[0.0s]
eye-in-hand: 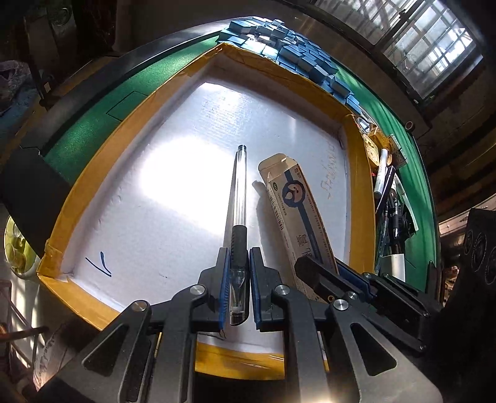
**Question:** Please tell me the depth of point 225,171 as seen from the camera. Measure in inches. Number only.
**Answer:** 6.4

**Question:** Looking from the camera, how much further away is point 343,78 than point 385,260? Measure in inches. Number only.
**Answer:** 9.5

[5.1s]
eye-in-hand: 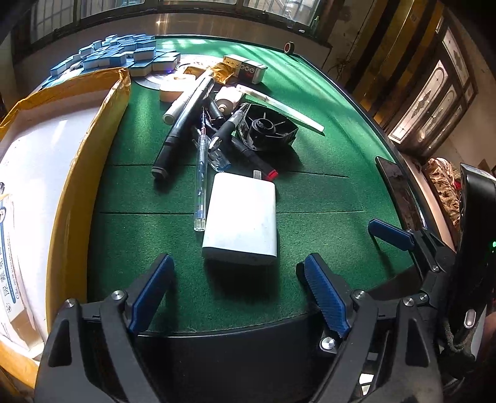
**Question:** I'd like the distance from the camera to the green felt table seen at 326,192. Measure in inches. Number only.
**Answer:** 7.3

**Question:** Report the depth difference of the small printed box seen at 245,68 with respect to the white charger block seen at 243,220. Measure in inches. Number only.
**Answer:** 6.2

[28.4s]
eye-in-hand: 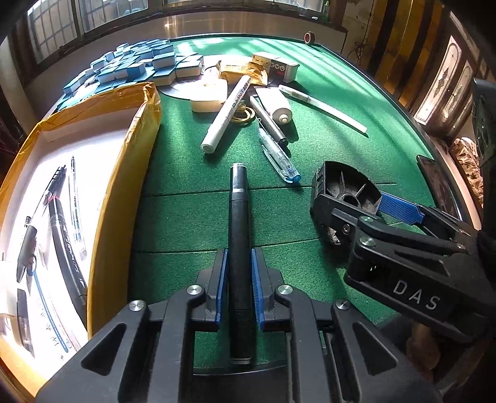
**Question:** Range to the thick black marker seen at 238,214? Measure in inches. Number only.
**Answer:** 5.1

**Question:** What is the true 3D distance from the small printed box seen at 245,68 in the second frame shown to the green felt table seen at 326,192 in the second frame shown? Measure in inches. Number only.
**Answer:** 10.0

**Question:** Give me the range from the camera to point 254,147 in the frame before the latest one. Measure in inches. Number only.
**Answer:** 6.9

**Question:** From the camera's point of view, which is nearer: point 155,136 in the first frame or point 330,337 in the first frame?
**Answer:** point 330,337 in the first frame

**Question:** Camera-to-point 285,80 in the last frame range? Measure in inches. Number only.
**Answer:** 10.2

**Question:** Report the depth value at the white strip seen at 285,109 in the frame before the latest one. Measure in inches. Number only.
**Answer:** 9.7

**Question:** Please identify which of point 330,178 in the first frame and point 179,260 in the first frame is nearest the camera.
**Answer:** point 179,260 in the first frame

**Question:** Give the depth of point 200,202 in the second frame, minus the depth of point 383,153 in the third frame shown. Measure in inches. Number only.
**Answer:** -2.1

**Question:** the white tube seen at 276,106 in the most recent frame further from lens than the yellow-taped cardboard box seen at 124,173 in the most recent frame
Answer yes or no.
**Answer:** Yes.

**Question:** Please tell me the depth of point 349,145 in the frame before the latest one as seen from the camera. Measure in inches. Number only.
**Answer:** 10.1

